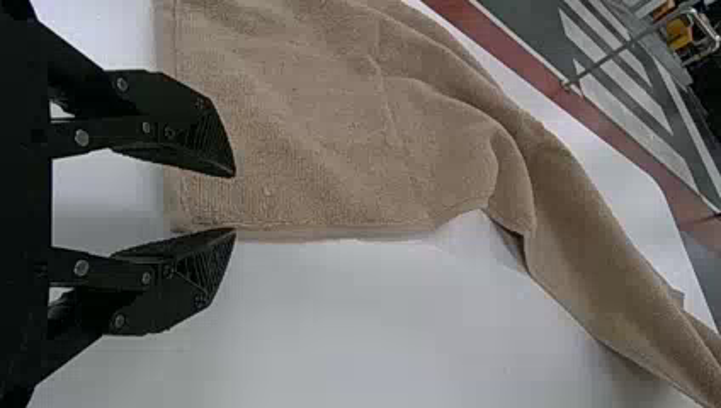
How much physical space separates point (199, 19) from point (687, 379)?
1.692ft

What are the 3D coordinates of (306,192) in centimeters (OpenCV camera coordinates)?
(-3.6, -0.6, 24.6)

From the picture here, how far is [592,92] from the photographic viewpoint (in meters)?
3.45

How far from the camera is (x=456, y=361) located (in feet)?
0.88

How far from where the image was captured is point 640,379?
1.283 feet

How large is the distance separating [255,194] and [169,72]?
96 millimetres

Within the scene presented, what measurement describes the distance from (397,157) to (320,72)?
0.10m

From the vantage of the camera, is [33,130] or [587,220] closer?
[33,130]

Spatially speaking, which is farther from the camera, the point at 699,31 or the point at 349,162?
the point at 699,31

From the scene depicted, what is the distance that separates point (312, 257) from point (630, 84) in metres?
5.41

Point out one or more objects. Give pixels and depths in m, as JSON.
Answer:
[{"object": "towel", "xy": [323, 160], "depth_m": 0.262}]

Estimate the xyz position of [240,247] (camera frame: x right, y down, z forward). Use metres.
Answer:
(-0.070, 0.026, 0.214)

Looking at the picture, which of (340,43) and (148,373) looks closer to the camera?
(148,373)

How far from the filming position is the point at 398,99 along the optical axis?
0.34m

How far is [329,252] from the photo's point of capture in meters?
0.24

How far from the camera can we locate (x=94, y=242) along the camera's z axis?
0.17 meters

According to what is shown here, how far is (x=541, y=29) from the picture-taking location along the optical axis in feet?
11.23

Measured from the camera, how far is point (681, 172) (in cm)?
396.2
